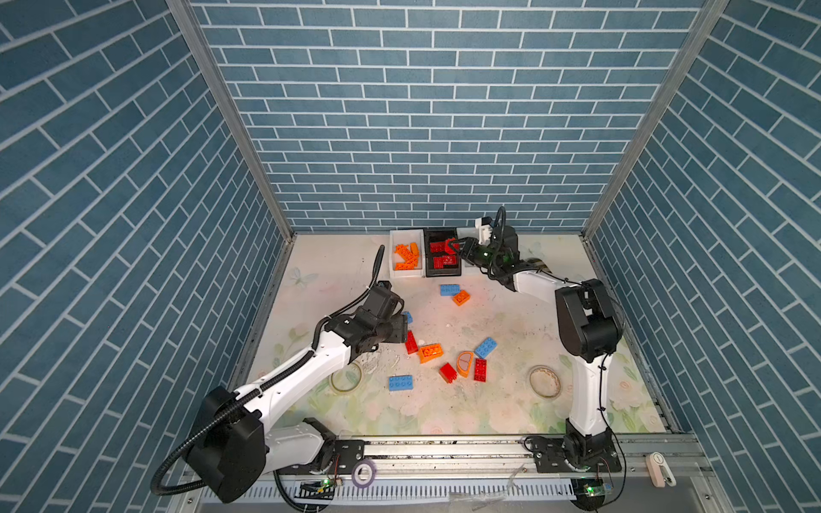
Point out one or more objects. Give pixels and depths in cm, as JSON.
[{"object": "blue lego", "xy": [488, 346], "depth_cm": 92.5}, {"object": "orange lego near bins", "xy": [462, 297], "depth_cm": 103.3}, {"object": "red lego beside arch", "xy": [480, 372], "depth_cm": 87.0}, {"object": "orange arch lego", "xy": [464, 358], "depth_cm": 88.3}, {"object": "orange lego", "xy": [426, 353], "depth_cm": 89.5}, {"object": "blue lego", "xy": [404, 382], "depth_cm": 85.3}]
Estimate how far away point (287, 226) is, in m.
1.222
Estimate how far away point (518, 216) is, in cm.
121.4
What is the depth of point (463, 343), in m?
0.946
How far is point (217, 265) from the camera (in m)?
0.851
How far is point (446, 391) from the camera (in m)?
0.855
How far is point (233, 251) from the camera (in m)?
0.926
